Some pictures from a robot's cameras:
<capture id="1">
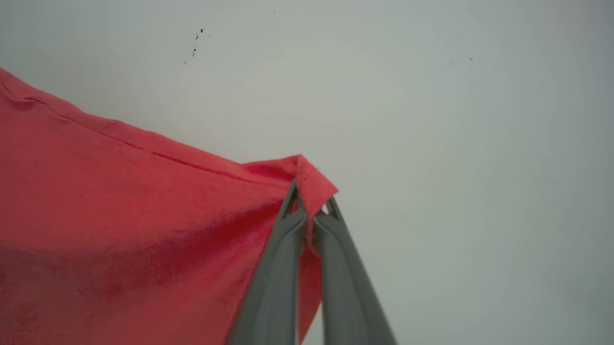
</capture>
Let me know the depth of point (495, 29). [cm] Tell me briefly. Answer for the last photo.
33.4 centimetres.

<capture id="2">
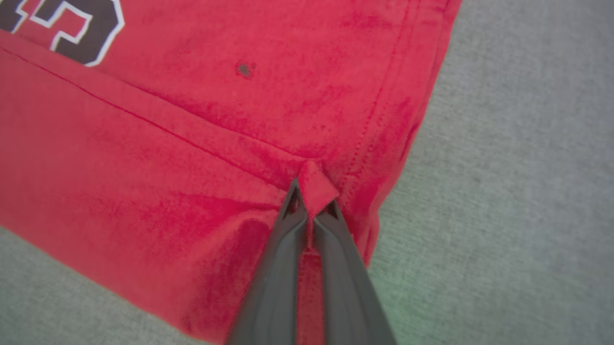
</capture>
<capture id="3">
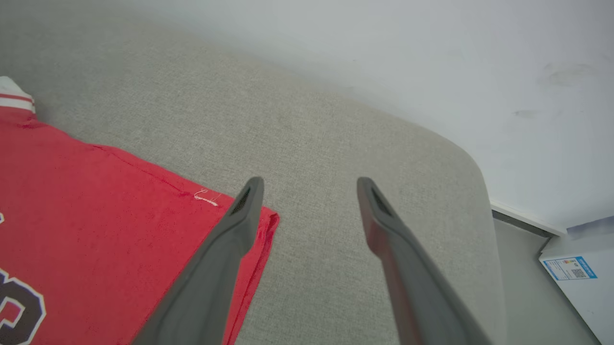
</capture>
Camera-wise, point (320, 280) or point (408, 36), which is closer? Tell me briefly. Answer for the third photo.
It's point (320, 280).

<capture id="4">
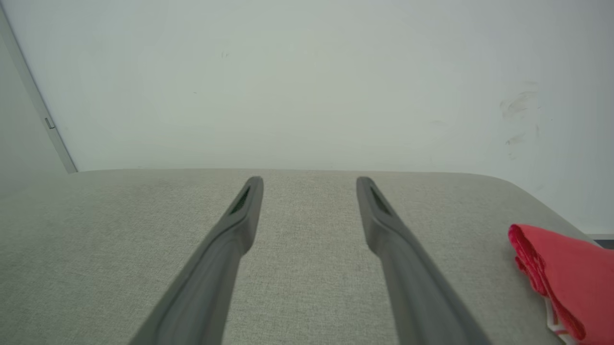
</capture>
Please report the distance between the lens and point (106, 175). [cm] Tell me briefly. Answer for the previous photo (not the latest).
Roughly 22.5 centimetres.

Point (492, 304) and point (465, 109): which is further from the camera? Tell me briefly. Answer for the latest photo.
Point (465, 109), it's more distant.

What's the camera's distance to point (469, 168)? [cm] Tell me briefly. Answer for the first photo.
35.8 centimetres or so.

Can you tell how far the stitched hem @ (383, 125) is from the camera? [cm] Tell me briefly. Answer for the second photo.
Somewhere near 10.0 centimetres.

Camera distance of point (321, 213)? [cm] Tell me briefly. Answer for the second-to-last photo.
26.3 centimetres, roughly.

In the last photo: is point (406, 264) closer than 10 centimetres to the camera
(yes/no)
yes

